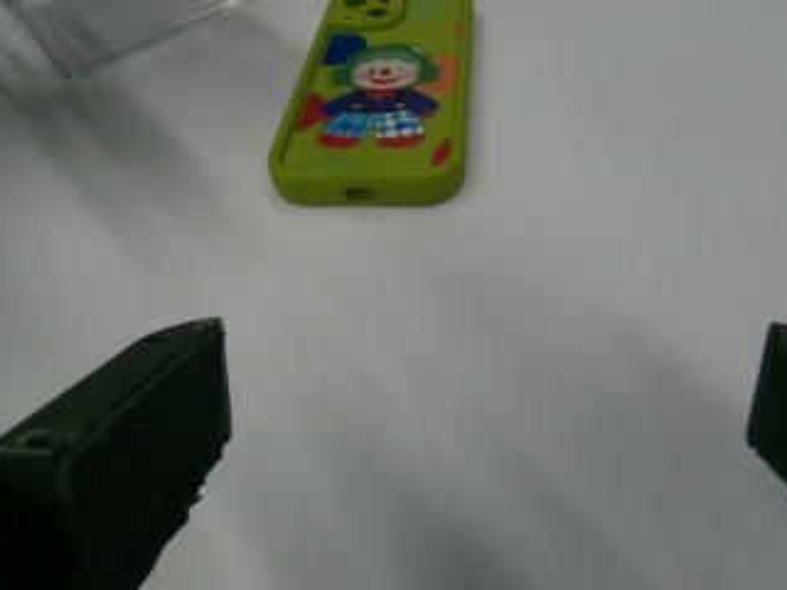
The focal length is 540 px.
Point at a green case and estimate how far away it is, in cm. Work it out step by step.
Position in the image: (372, 138)
Opposite edges: (292, 99), (465, 104)
Size in the image = √((465 − 292)² + (104 − 99)²) = 173 px
True size ≈ 7.3 cm
Distance from the camera = focal length × true size ÷ size in the image = 540 × 7.3 ÷ 173 = 22.8 cm
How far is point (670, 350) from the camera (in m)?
0.158
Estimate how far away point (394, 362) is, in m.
0.162
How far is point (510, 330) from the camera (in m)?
0.166
